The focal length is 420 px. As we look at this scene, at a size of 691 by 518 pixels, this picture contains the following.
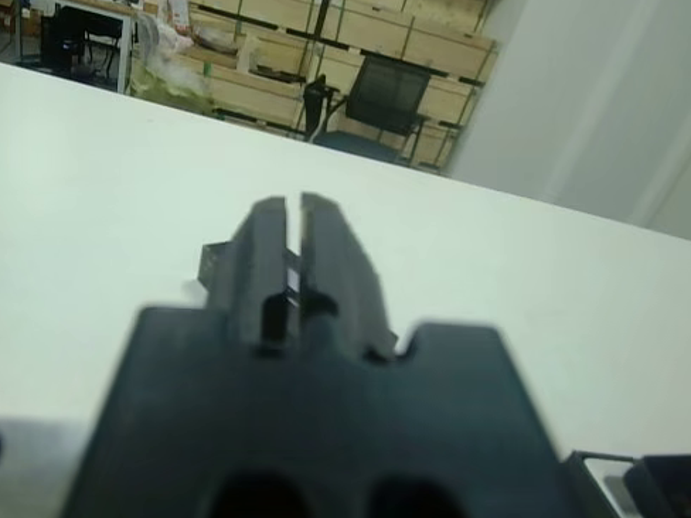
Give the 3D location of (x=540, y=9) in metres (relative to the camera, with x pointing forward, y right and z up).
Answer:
(2.405, 1.078, 1.394)

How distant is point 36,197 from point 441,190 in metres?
0.500

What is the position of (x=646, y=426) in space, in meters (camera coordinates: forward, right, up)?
(0.269, 0.173, -0.097)

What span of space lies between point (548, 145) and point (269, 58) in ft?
6.301

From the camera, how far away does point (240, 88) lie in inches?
102.55

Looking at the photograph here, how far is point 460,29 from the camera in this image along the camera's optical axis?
2843mm

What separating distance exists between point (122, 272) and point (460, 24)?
3.216m

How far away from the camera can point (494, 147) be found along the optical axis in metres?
2.788

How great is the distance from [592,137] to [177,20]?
107.63 inches

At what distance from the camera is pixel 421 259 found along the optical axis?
0.385 m

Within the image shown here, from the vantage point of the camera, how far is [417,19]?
263.2 cm

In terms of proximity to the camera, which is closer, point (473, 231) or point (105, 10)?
point (473, 231)

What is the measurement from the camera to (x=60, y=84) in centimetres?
55.0

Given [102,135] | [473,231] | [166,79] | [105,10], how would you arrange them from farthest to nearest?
1. [105,10]
2. [166,79]
3. [473,231]
4. [102,135]

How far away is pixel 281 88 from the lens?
265.2 centimetres

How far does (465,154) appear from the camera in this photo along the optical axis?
2.815 m

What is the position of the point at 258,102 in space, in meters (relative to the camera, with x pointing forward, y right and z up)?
(2.666, -0.572, 1.036)

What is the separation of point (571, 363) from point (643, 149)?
3.063 meters

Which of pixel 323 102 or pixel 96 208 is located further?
pixel 323 102

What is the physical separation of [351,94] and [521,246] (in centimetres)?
230.4

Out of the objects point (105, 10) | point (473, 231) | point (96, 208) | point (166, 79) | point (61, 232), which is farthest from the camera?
point (105, 10)

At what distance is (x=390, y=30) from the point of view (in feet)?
8.698

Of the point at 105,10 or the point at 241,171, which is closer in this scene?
the point at 241,171
